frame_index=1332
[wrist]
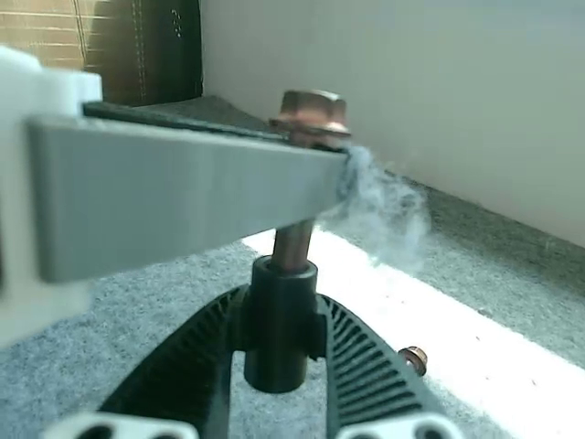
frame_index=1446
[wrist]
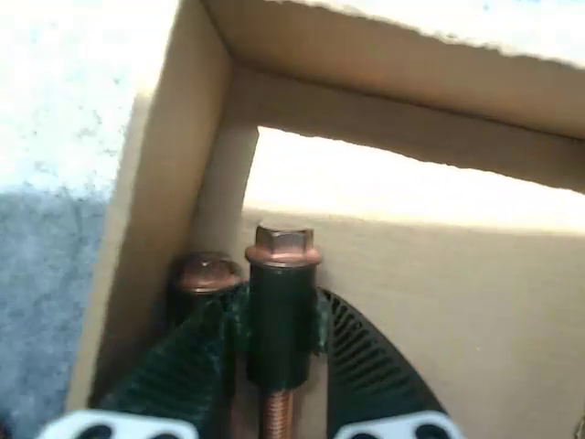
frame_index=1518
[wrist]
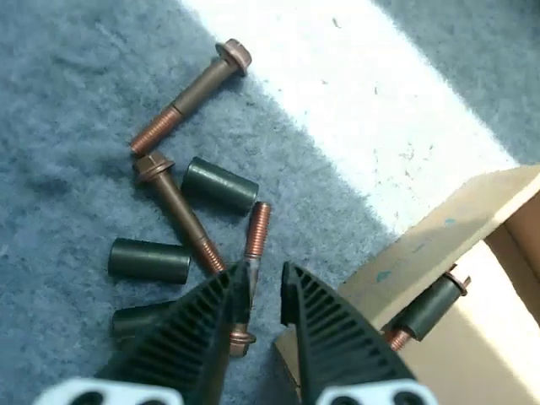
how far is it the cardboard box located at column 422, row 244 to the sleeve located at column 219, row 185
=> 103 millimetres
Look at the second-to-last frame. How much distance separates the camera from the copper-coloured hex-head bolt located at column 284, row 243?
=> 109 millimetres
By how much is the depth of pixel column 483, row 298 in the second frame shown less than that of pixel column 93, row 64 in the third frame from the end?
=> 503 millimetres
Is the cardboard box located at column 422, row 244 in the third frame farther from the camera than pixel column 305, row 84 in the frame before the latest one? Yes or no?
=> yes
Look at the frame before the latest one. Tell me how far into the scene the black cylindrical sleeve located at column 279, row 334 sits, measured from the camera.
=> 111 millimetres
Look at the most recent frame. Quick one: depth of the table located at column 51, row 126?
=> 177 millimetres
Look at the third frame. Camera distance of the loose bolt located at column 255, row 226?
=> 191 millimetres
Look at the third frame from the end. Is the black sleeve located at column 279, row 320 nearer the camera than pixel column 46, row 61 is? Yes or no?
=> yes
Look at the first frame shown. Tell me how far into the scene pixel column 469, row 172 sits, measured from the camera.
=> 477 millimetres
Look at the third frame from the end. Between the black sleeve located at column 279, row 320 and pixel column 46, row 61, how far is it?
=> 662 millimetres
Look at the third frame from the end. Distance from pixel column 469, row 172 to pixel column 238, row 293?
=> 422 millimetres
